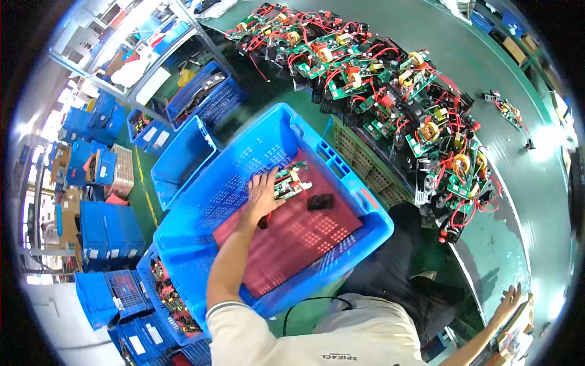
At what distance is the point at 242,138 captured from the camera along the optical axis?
0.434 m

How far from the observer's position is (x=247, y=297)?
0.650m

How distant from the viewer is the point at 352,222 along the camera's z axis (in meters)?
0.620

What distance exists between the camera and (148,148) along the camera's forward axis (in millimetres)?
1211

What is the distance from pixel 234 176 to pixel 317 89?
34.4 centimetres

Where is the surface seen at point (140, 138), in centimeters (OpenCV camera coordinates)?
(-130.8, -47.1, 109.8)

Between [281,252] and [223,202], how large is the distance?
27.9 centimetres

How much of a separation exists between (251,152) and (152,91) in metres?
1.084

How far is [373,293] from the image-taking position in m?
0.467

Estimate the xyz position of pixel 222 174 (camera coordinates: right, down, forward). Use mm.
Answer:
(-214, -60, 502)

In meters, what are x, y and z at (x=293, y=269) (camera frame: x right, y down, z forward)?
(-0.018, 0.274, 0.659)

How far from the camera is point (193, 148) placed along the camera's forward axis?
1.189m

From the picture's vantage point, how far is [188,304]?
422 mm

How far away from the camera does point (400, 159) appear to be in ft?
1.132

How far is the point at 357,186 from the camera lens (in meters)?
0.355

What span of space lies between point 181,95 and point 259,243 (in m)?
1.413
